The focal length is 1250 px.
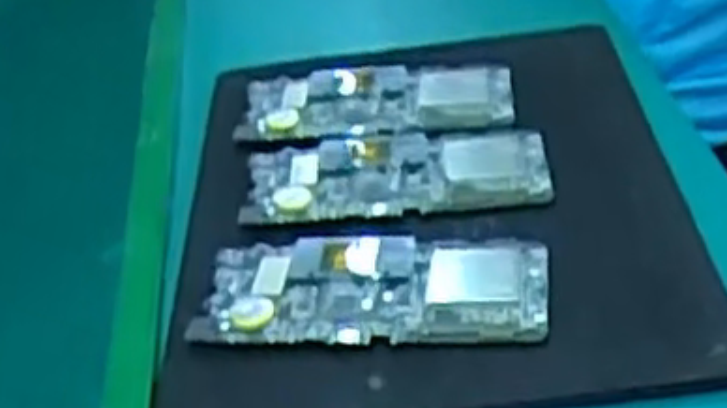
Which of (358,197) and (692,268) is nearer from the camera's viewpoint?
(692,268)

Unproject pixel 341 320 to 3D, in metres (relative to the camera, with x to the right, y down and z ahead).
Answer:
(-0.009, 0.051, 0.549)

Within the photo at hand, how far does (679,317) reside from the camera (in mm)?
529

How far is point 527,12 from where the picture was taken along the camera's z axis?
3.307 ft

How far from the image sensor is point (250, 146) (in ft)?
2.29

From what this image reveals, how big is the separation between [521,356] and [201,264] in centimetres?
16.6

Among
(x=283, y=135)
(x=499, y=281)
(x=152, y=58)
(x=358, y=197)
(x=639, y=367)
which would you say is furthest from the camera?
(x=152, y=58)

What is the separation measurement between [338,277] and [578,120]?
7.14 inches

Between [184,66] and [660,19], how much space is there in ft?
1.37

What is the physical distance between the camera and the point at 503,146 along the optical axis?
2.155 ft

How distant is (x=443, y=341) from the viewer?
53.5 cm

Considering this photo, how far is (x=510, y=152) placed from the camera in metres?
0.65

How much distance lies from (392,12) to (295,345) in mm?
489

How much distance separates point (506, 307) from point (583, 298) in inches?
1.35

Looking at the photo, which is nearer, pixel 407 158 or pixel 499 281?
pixel 499 281

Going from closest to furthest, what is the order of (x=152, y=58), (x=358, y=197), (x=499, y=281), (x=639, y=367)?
1. (x=639, y=367)
2. (x=499, y=281)
3. (x=358, y=197)
4. (x=152, y=58)

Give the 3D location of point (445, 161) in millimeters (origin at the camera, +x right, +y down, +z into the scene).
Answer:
(43, -22, 653)

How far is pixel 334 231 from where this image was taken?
1.982 feet

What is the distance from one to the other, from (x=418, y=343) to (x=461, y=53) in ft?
0.91

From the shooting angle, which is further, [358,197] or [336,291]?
[358,197]

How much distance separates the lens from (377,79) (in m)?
0.74

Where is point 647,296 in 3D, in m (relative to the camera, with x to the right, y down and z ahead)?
(0.123, 0.040, 0.540)

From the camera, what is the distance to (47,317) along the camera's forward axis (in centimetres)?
58.2
